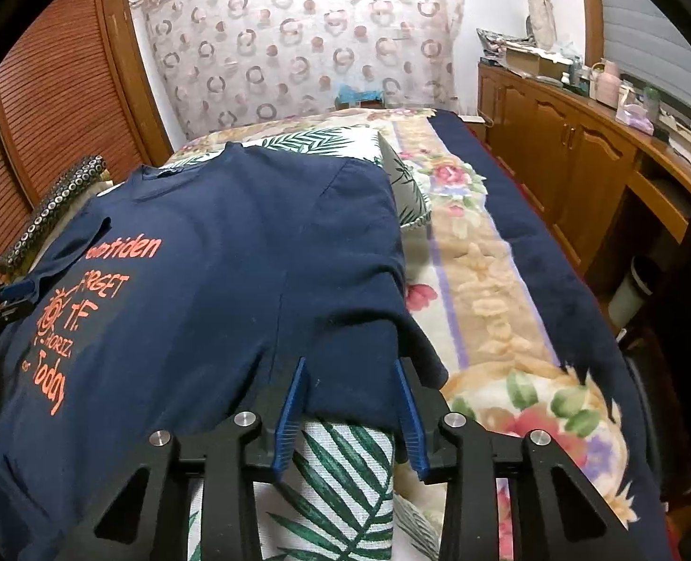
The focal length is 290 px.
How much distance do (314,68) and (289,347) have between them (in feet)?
6.71

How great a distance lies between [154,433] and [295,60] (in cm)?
211.9

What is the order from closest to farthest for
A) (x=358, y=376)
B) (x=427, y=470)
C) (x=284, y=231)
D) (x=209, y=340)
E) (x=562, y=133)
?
(x=427, y=470) < (x=358, y=376) < (x=209, y=340) < (x=284, y=231) < (x=562, y=133)

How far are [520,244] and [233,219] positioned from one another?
1.730ft

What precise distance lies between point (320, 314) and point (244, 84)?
2.16 metres

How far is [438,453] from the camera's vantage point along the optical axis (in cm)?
6.3

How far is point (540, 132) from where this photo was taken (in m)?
1.00

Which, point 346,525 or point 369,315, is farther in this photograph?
point 369,315

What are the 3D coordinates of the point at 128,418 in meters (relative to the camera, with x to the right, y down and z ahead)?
(-0.117, 0.072, 0.110)

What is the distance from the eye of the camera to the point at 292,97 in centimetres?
171.4

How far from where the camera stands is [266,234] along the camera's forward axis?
0.19 metres

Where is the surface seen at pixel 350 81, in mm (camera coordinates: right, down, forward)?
(27, -1331, 1626)

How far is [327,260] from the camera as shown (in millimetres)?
162

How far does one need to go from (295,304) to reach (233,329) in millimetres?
36

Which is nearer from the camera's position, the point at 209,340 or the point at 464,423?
the point at 464,423

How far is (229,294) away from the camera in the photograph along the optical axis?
0.16 m

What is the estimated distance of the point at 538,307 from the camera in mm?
401

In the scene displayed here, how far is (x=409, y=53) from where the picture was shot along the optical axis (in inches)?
56.70

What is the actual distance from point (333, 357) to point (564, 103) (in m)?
1.33

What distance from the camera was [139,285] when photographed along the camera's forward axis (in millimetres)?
181

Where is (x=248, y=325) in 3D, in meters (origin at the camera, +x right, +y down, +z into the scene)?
(-0.049, 0.023, 0.141)

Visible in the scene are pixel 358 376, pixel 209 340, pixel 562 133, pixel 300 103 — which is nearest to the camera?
pixel 358 376
